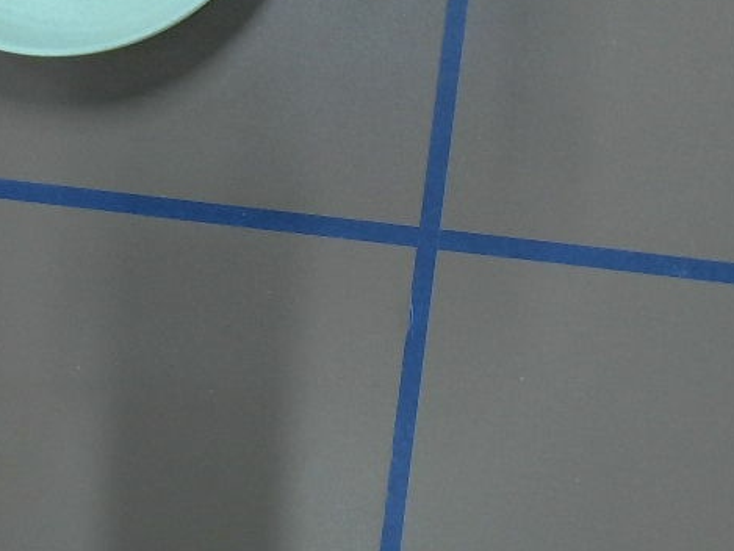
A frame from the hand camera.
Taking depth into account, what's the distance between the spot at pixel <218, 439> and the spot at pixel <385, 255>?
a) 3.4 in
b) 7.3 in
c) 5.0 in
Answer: c)
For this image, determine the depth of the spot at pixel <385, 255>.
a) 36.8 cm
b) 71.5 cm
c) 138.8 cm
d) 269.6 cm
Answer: a)
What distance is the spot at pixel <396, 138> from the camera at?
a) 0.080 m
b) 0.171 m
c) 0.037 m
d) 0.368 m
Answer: d)
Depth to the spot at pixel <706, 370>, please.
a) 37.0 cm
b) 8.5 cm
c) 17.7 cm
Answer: a)
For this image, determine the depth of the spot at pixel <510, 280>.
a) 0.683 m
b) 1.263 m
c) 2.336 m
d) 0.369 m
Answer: d)
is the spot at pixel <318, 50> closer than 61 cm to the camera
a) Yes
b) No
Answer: a)
